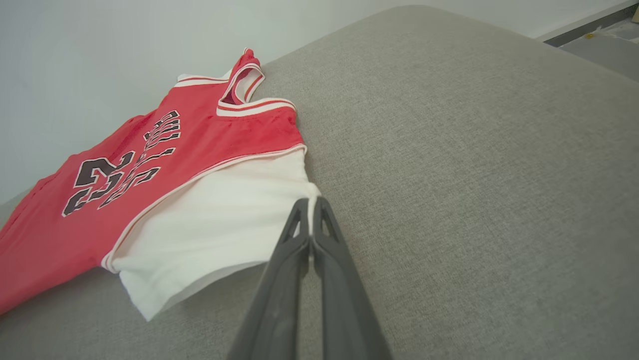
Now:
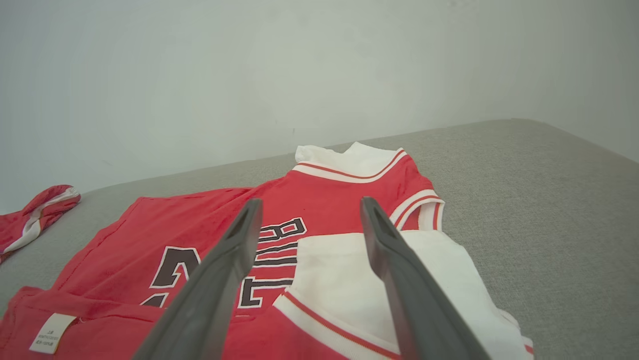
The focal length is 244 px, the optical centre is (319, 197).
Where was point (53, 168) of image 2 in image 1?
out of view
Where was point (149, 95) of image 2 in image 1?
out of view
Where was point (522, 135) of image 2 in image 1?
[393, 25]
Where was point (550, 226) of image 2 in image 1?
[389, 123]
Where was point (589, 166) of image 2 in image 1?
[446, 44]
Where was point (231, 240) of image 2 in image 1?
on the gripper
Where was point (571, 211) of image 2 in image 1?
[412, 101]
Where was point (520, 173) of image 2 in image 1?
[375, 71]
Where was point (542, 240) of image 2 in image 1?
[378, 141]
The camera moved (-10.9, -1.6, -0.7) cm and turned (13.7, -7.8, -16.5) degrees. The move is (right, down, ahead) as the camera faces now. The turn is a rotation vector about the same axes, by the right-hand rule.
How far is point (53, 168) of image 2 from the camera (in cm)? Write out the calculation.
Match in image 1: out of view, so can't triangulate
Depth ≈ 72.9 cm
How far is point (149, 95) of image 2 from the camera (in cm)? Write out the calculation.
Match in image 1: out of view, so can't triangulate
Depth ≈ 60.1 cm
